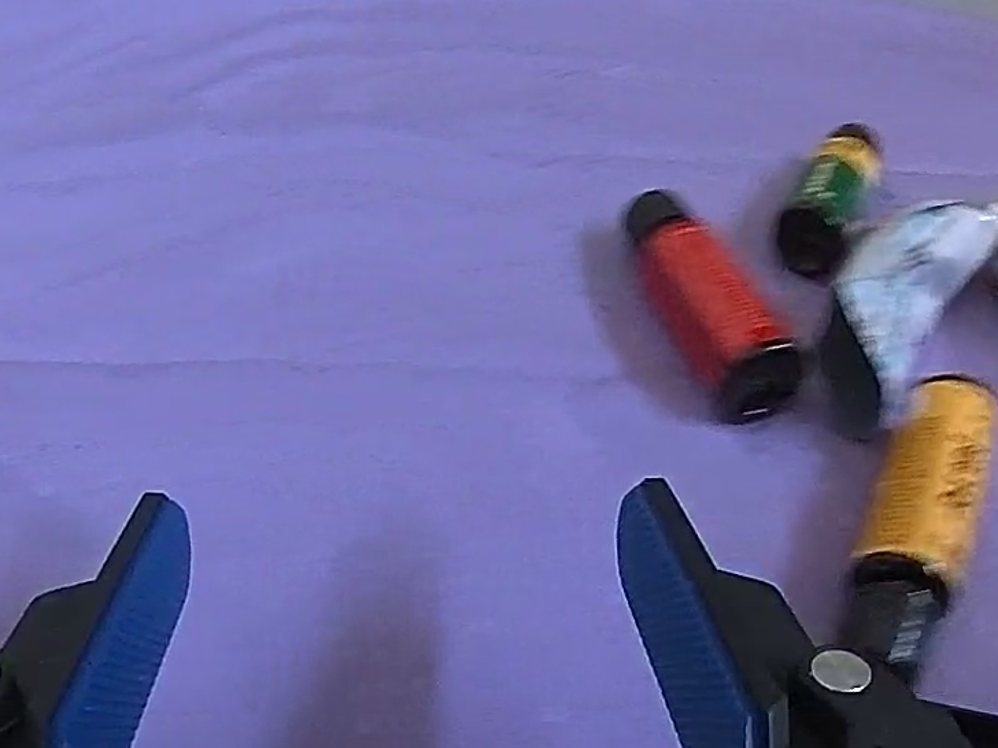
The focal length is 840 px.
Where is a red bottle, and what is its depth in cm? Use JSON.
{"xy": [713, 306], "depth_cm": 18.5}
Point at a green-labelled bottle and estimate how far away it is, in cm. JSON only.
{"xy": [830, 196], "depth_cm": 21.4}
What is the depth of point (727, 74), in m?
0.31
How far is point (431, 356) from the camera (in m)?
0.20
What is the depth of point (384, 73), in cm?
31.6
